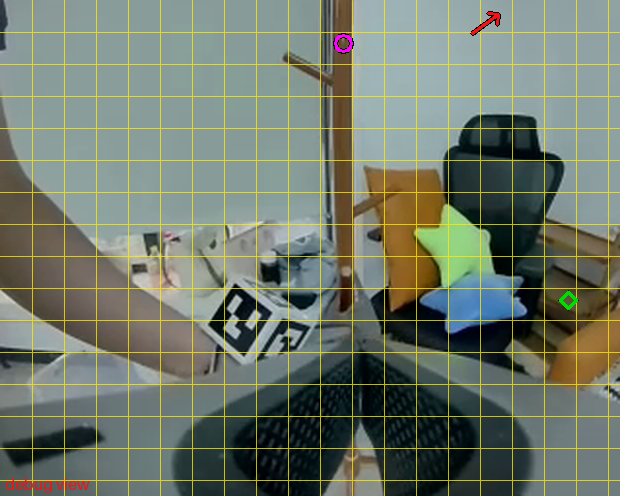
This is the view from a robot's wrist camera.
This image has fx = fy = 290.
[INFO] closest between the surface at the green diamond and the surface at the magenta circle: The surface at the magenta circle.
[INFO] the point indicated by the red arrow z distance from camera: 1.046 meters.
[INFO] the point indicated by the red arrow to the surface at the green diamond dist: 1.478 meters.
